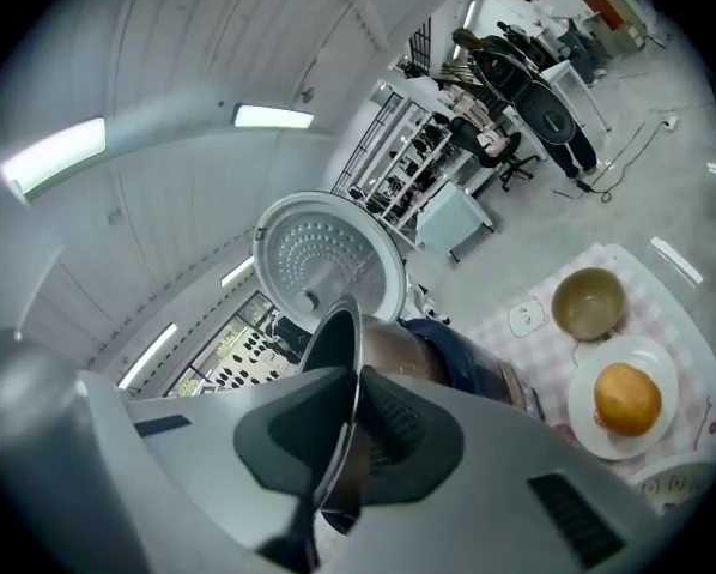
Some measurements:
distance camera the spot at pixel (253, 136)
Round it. around 1.4 m
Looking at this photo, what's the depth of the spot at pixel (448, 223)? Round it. around 1.8 m
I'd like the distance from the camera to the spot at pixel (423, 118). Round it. around 2.1 m
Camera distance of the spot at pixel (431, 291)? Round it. around 2.1 m
